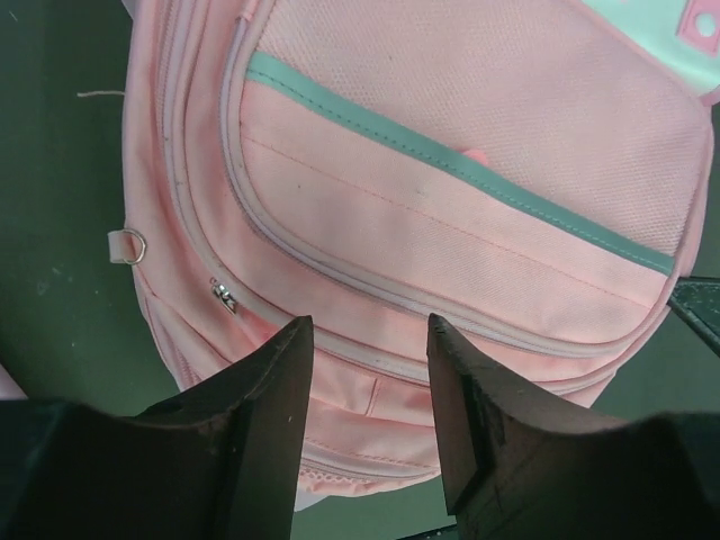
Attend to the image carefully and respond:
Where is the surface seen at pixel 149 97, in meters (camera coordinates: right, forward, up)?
(-0.085, 0.170, 0.068)

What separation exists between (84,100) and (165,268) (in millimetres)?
110

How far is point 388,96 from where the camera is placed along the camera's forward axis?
17.0 centimetres

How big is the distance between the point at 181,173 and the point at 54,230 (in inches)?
3.79

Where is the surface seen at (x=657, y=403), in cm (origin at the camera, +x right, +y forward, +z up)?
(30.1, 44.9, -13.7)

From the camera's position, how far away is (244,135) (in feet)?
0.53

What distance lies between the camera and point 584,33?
0.19 metres

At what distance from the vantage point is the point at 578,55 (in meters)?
0.19

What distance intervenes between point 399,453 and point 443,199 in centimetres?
12.8

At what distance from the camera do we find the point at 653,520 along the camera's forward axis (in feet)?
0.12

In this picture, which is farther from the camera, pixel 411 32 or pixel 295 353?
pixel 411 32

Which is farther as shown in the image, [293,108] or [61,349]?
[61,349]

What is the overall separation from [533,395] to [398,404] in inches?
5.40

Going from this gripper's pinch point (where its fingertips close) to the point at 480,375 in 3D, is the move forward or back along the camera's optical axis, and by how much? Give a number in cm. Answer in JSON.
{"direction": "back", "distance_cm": 5.7}

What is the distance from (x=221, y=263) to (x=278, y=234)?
1.12 inches

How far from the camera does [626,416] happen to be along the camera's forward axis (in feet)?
1.40

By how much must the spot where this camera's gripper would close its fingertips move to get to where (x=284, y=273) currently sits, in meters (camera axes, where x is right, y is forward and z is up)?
(-0.034, 0.029, 0.018)

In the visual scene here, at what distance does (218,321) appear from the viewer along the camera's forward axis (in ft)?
0.62

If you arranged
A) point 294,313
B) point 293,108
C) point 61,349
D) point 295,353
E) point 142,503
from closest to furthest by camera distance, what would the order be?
point 142,503 → point 295,353 → point 293,108 → point 294,313 → point 61,349

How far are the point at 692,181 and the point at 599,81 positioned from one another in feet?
0.23

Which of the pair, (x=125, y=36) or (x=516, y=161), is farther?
(x=125, y=36)

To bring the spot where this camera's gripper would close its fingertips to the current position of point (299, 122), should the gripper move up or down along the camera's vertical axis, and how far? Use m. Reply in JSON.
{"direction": "up", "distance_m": 0.074}

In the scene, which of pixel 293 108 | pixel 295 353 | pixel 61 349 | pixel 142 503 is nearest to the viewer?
pixel 142 503

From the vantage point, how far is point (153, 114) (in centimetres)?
17.2

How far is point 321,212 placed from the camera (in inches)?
6.73

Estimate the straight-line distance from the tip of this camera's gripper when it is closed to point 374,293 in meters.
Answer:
0.03

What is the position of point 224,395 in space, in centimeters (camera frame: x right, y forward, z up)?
(-2.6, 8.2, -2.3)
